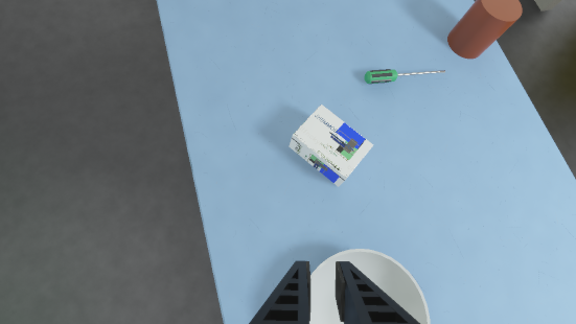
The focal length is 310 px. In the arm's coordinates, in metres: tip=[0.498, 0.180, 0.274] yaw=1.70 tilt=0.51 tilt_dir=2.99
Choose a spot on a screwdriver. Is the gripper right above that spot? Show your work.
Screwdriver: at (389, 75)
Going straight down, the gripper lands at: (277, 276)
Offset right in the image ≈ 0.145 m
Offset up in the image ≈ 0.263 m
Image right, in the arm's axes = (cos(yaw), sin(yaw)) = (cos(1.70), sin(1.70)) = (-0.129, 0.992)
Image up, in the arm's axes = (-sin(yaw), cos(yaw)) = (-0.992, -0.129)
Move = offset right × image right + offset up × image up = 0.145 × (-0.129, 0.992) + 0.263 × (-0.992, -0.129) = (-0.280, 0.110) m
Target = tip + move = (0.498, 0.180) + (-0.280, 0.110) = (0.218, 0.290) m
Length of the move = √((-0.280)² + 0.110²) = 0.301 m
Lined up (within 0.02 m)? 0.301 ≥ 0.02, so no
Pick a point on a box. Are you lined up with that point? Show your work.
Box: at (329, 146)
Going straight down, the gripper lands at: (277, 276)
Offset right in the image ≈ 0.053 m
Offset up in the image ≈ 0.144 m
Image right, in the arm's axes = (cos(yaw), sin(yaw)) = (cos(1.70), sin(1.70)) = (-0.129, 0.992)
Image up, in the arm's axes = (-sin(yaw), cos(yaw)) = (-0.992, -0.129)
Move = offset right × image right + offset up × image up = 0.053 × (-0.129, 0.992) + 0.144 × (-0.992, -0.129) = (-0.150, 0.034) m
Target = tip + move = (0.498, 0.180) + (-0.150, 0.034) = (0.348, 0.214) m
Length of the move = √((-0.150)² + 0.034²) = 0.154 m
Lined up (within 0.02 m)? 0.154 ≥ 0.02, so no
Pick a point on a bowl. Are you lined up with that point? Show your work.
Bowl: at (325, 308)
Going straight down, the gripper lands at: (277, 276)
Offset right in the image ≈ 0.052 m
Offset up in the image ≈ -0.031 m
Image right, in the arm's axes = (cos(yaw), sin(yaw)) = (cos(1.70), sin(1.70)) = (-0.129, 0.992)
Image up, in the arm's axes = (-sin(yaw), cos(yaw)) = (-0.992, -0.129)
Move = offset right × image right + offset up × image up = 0.052 × (-0.129, 0.992) + (-0.031) × (-0.992, -0.129) = (0.024, 0.056) m
Target = tip + move = (0.498, 0.180) + (0.024, 0.056) = (0.522, 0.236) m
Length of the move = √(0.024² + 0.056²) = 0.061 m
Lined up (within 0.02 m)? 0.061 ≥ 0.02, so no
